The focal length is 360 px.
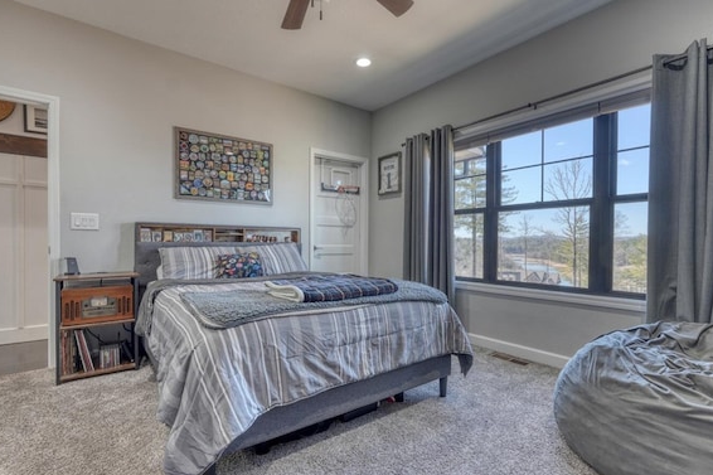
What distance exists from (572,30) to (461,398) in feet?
9.35

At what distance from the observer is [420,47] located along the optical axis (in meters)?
3.24

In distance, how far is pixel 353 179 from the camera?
4688mm

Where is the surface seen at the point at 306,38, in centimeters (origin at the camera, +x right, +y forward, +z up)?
(-42, 307, 167)

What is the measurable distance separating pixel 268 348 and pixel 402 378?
0.93 m

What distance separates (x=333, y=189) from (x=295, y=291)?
2773mm

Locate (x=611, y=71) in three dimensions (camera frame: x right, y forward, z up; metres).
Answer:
(1.80, 2.63, 1.17)

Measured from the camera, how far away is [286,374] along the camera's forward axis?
1.53 meters

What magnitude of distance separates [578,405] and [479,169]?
244 centimetres

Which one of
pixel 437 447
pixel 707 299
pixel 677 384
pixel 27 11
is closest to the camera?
pixel 677 384

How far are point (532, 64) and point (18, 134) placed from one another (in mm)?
4701

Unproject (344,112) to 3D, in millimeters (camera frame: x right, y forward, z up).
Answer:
(-156, 4516, 1547)

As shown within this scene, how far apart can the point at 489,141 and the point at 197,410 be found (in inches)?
126

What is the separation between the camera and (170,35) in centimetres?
304

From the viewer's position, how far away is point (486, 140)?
344cm

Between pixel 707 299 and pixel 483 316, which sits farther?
pixel 483 316

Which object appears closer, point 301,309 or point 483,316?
point 301,309

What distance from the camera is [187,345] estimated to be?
4.59ft

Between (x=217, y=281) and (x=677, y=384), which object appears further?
(x=217, y=281)

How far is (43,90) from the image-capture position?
2.71m

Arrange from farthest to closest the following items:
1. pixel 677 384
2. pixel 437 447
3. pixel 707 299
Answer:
pixel 707 299
pixel 437 447
pixel 677 384

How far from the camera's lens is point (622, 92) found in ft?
8.45

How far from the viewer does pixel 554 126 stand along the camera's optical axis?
3016mm
